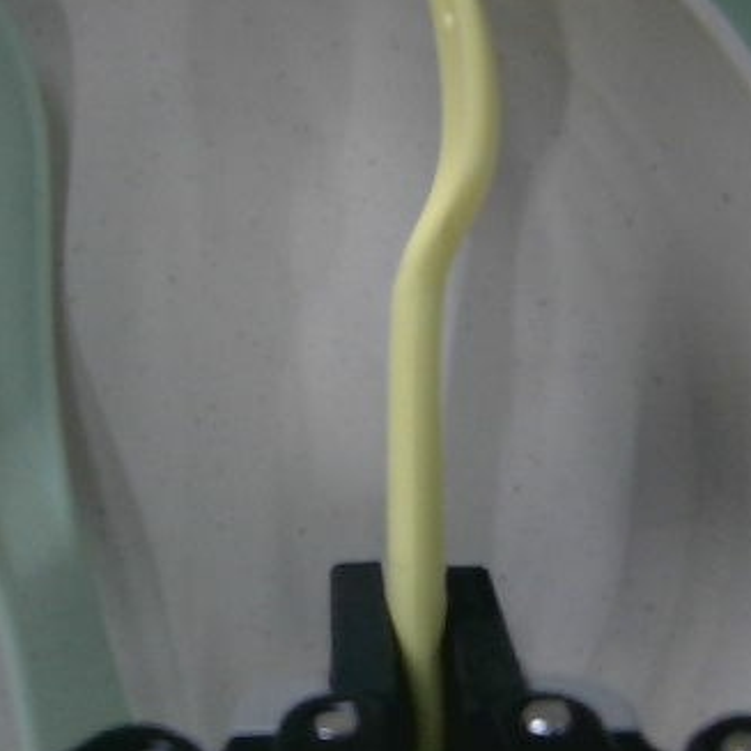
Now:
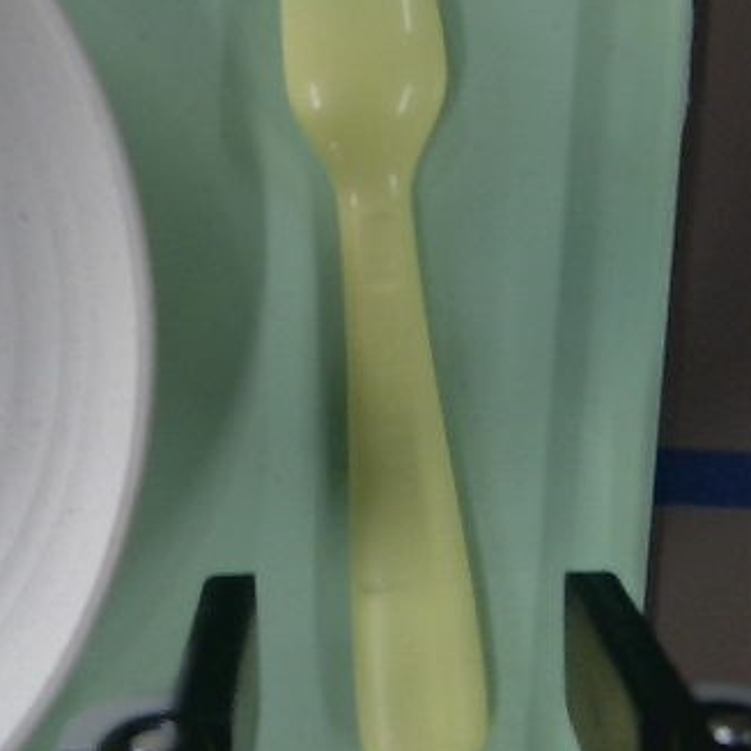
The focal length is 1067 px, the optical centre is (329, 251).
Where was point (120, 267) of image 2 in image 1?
out of view
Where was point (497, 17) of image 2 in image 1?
out of view
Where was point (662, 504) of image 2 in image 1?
out of view
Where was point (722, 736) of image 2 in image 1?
on the gripper
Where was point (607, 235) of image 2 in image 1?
out of view
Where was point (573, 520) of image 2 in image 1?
out of view
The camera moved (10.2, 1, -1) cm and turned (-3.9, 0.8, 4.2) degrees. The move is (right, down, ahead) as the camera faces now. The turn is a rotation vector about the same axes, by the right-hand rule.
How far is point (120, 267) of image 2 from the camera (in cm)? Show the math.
Match in image 1: out of view, so can't triangulate
Depth ≈ 16.2 cm
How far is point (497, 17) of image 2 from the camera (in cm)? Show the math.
Match in image 1: out of view, so can't triangulate
Depth ≈ 18.2 cm
